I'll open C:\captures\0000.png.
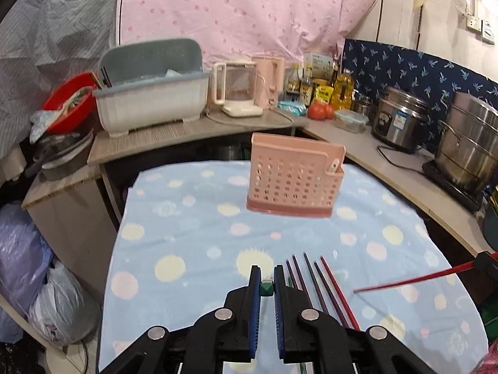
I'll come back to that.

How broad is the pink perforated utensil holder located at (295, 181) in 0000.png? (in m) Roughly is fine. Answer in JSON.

{"estimate_m": 0.18}

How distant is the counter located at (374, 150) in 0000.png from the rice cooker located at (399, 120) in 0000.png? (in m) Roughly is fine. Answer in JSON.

{"estimate_m": 0.21}

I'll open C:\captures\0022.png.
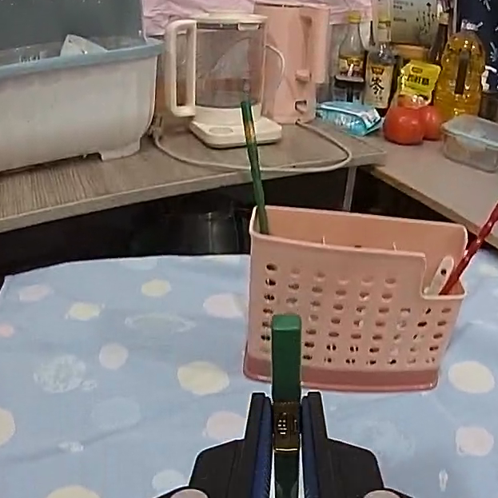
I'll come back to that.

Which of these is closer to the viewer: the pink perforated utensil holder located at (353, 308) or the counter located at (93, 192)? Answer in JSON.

{"estimate": "pink perforated utensil holder"}

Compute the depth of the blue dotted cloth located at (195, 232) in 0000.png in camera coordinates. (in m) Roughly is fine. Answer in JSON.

{"estimate_m": 0.39}

